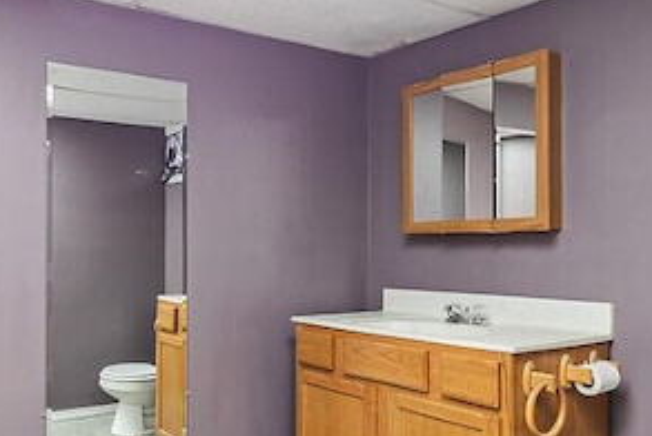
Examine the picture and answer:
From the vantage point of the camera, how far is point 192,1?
8.31 feet

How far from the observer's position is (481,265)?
291 centimetres

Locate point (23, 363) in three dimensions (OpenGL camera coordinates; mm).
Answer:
(-1043, -504, -2224)

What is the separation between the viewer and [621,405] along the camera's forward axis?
2494 mm

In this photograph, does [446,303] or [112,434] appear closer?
[112,434]

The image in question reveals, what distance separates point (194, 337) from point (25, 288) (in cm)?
74

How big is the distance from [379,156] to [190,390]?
139cm

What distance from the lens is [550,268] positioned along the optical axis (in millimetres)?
2700

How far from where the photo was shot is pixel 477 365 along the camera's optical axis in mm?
2231

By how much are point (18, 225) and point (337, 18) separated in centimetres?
148

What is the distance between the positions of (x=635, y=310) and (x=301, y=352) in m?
1.20

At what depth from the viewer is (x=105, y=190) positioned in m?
2.53

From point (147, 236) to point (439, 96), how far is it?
1.35 metres

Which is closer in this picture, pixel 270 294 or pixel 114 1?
pixel 114 1

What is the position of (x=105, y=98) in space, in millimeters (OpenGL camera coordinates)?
(-833, 449, -2508)

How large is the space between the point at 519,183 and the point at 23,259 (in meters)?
1.83

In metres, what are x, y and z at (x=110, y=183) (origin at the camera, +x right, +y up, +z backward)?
(-0.83, 0.13, -2.55)

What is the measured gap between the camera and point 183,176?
2724 mm

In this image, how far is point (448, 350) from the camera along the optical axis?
2.33 metres

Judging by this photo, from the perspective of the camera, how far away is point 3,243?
2.19 metres
